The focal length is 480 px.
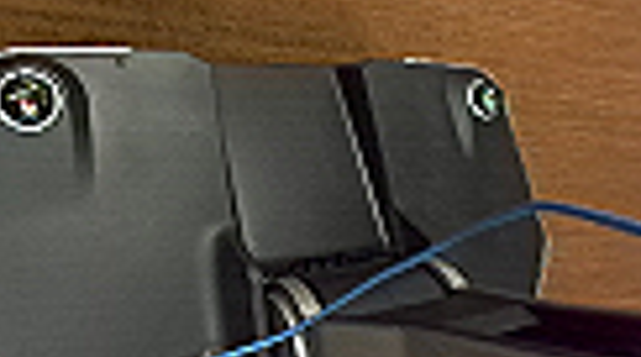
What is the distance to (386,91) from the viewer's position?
0.59 metres

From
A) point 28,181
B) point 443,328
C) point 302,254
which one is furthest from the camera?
point 302,254

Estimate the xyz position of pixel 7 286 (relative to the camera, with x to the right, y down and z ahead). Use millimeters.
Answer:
(-253, 88, 367)

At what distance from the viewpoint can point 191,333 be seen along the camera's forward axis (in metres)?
0.41

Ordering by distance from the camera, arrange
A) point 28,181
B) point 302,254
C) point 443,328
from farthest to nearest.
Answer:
point 302,254, point 28,181, point 443,328

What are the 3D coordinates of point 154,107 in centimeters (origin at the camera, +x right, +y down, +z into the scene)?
(-16.2, -7.0, 45.5)

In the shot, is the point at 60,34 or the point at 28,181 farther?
the point at 60,34

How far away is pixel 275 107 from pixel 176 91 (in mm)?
133

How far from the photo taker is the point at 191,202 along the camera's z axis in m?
0.45

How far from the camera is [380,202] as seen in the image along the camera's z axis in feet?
1.85

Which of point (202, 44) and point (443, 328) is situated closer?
point (443, 328)

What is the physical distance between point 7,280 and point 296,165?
305 mm

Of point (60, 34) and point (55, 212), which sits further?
point (60, 34)

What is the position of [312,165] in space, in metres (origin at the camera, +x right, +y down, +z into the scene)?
(-0.010, -0.016, 0.556)

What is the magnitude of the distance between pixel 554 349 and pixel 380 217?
34.2cm

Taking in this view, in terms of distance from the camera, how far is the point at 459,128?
2.071 feet

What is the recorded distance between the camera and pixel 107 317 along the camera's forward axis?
15.45 inches

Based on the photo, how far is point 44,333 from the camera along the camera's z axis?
0.37 m

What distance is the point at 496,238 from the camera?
0.62m

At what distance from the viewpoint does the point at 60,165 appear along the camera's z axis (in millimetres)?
403

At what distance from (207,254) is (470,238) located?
0.32m

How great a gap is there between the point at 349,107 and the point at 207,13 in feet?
0.83

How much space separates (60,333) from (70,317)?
14 mm
